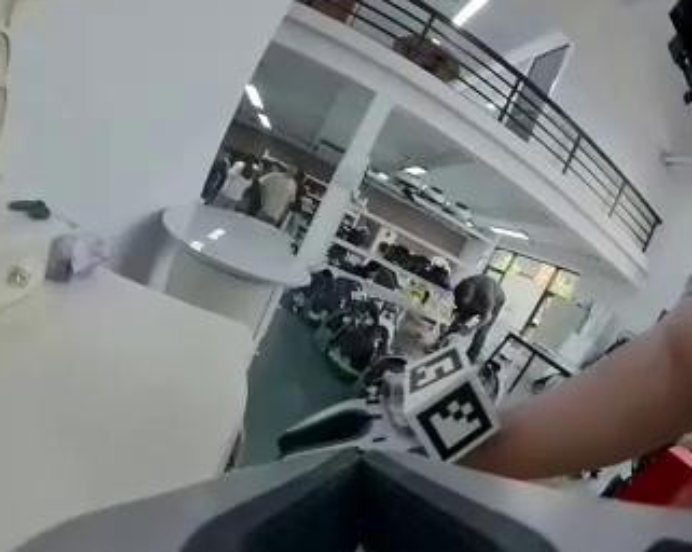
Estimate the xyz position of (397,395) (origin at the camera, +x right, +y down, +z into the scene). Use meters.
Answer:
(0.048, 0.112, 0.289)

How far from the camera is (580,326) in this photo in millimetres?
5035

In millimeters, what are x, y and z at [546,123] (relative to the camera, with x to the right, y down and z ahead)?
(2686, -2089, 3771)

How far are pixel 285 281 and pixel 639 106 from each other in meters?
6.262

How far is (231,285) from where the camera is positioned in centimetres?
97.9

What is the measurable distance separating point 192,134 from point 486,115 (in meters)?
3.471

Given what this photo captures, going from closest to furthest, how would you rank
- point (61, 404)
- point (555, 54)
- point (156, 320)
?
point (61, 404) < point (156, 320) < point (555, 54)

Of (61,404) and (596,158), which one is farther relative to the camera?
(596,158)

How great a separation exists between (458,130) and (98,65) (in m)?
3.721

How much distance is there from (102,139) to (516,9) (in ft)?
18.652

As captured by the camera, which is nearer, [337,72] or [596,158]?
[337,72]

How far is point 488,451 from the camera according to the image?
270 millimetres

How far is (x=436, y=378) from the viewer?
26.1 cm

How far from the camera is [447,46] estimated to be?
11.796 ft

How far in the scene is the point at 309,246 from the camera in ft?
11.870

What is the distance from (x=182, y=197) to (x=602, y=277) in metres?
6.627

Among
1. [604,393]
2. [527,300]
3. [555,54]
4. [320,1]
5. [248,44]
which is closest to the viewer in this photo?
[604,393]

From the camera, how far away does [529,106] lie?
3.741 m

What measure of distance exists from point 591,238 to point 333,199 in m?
3.825

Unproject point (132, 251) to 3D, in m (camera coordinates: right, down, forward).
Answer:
(-0.711, -0.088, 0.981)

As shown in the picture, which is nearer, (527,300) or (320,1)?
(320,1)

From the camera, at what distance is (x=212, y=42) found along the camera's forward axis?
2.762 ft

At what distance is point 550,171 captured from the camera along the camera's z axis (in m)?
3.690
